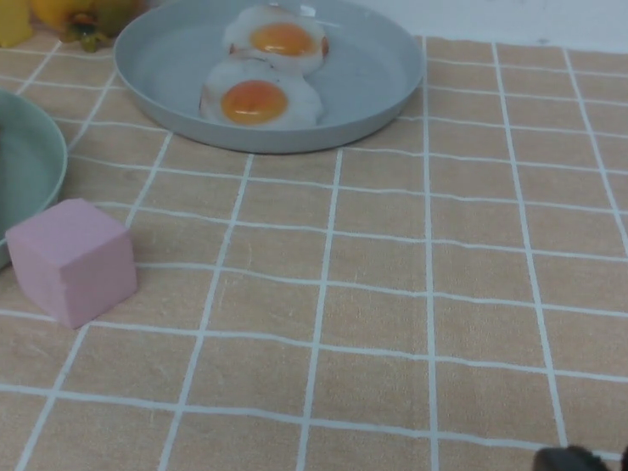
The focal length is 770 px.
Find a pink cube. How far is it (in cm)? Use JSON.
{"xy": [72, 259], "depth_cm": 29.7}
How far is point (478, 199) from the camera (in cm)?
39.7
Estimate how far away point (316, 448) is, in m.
0.28
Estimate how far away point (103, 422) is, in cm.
28.3
